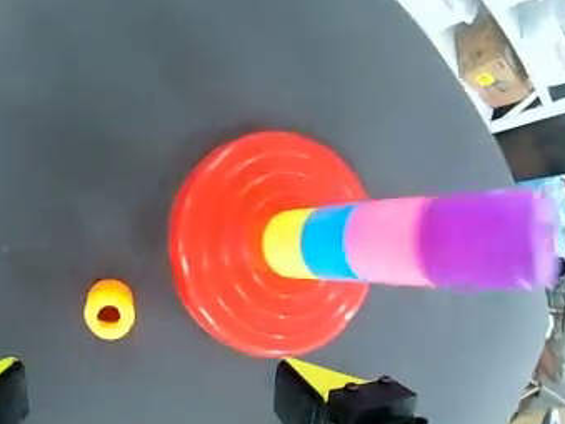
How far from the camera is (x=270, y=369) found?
26.5 centimetres

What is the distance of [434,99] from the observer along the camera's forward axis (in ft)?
1.295

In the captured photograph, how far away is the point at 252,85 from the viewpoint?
0.283 m

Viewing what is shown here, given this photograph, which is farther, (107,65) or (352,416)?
(107,65)

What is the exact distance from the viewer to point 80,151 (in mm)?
216

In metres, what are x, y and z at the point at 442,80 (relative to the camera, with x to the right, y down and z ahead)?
(0.224, -0.169, 0.411)

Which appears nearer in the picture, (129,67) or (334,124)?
(129,67)

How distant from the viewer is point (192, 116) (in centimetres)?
25.6

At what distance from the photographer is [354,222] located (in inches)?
6.64

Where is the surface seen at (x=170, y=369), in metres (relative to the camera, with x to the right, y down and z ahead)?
(-0.076, 0.116, 0.230)

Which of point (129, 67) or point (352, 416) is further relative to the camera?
point (129, 67)

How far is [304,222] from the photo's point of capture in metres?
0.211

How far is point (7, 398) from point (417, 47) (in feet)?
1.625

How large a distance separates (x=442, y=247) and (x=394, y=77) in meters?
0.298

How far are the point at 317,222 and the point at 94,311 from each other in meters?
0.133

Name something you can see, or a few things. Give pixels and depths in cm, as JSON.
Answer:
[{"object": "orange cylinder", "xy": [110, 307], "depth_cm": 17.7}]

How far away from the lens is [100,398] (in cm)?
20.4

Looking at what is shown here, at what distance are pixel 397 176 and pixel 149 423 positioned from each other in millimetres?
314
